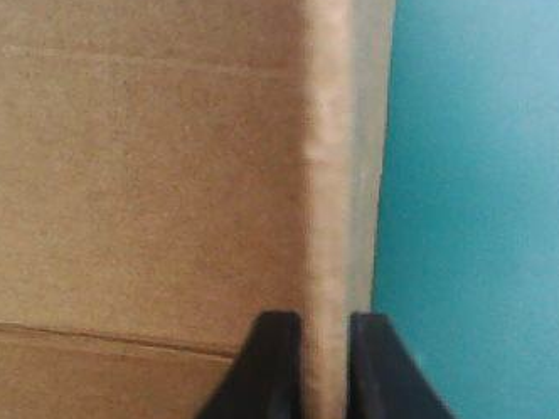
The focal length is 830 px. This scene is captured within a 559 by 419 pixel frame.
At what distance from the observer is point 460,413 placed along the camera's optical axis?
0.720ft

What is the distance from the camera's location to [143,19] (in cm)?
20.1

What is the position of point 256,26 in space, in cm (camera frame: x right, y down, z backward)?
(-0.5, -4.4, -19.7)

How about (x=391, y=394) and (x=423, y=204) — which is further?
(x=423, y=204)

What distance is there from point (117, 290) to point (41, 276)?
0.021 metres

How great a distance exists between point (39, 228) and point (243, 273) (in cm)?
5.5

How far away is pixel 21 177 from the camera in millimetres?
218

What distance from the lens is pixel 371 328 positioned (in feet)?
0.371

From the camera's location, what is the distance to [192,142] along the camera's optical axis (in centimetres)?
20.8

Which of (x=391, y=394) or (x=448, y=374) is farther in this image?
(x=448, y=374)

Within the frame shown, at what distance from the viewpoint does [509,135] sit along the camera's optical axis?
8.07 inches

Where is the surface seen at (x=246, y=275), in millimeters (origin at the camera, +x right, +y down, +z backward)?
(-8, 17, -215)

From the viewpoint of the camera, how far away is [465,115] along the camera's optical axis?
0.206 meters

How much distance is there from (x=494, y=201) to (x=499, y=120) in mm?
20

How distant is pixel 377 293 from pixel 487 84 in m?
0.060

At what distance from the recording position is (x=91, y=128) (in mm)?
211

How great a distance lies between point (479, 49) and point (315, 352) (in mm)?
128

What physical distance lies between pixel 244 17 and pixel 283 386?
121mm

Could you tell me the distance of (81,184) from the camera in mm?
216

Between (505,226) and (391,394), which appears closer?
(391,394)

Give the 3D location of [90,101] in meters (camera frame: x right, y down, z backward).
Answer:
(-0.047, -0.027, -0.209)
